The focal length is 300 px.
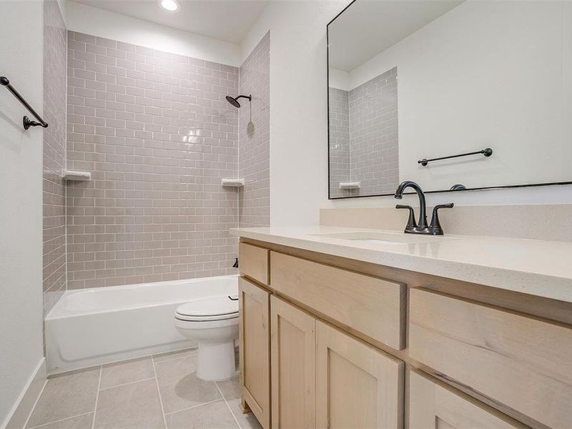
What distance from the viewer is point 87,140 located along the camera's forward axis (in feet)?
8.68

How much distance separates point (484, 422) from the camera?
0.50m

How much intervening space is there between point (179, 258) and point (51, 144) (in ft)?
4.47

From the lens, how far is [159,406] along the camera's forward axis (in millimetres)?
1662

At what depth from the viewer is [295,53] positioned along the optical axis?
2.12 m

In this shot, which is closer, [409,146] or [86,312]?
[409,146]

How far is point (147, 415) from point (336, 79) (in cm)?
209

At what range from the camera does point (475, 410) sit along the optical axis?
0.51 m

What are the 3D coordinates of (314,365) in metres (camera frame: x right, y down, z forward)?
(0.09, 0.46, 0.93)

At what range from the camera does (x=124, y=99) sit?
2754mm

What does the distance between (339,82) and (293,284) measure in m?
1.24

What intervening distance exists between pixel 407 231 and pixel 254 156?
1.92m

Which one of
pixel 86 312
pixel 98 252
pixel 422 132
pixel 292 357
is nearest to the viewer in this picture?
pixel 292 357

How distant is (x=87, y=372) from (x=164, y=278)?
974 millimetres

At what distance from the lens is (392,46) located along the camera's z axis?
1436 mm

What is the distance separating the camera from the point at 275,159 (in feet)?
7.93

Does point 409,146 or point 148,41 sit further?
point 148,41

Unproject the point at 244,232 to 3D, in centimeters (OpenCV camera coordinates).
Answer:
(-20, 8, 148)

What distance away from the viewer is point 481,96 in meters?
1.05

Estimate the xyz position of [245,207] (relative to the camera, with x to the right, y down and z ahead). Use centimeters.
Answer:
(-40, -7, 306)

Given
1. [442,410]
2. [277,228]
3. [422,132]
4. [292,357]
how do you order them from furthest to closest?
[277,228], [422,132], [292,357], [442,410]

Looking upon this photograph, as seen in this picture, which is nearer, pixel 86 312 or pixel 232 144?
pixel 86 312

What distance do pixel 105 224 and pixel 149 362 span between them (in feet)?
4.12
